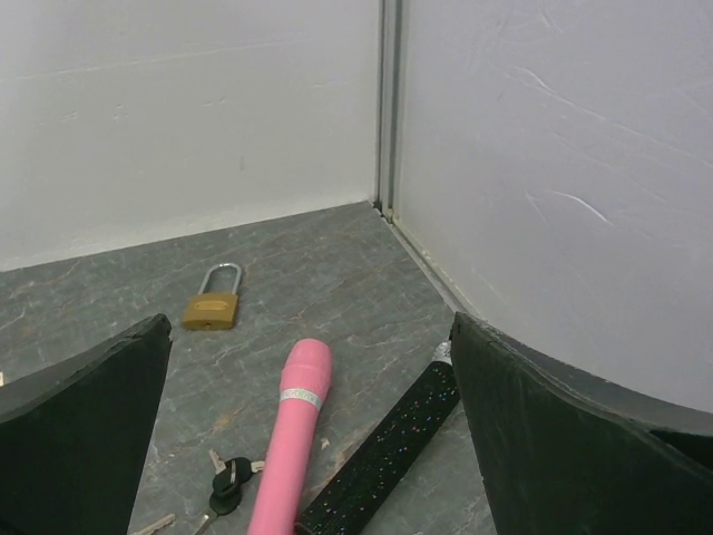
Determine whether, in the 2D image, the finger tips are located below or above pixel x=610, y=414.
The finger tips appear above pixel x=610, y=414 in the 2D image.
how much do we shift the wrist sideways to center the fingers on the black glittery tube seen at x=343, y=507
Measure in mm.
Should be 22 millimetres right.
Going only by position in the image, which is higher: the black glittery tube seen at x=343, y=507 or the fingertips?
The fingertips are higher in the image.
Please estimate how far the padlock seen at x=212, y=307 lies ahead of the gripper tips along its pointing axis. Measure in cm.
Around 22.9 centimetres forward.
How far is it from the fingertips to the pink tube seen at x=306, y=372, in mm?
Approximately 284 millimetres.
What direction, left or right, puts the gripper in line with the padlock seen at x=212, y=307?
Left, no doubt.
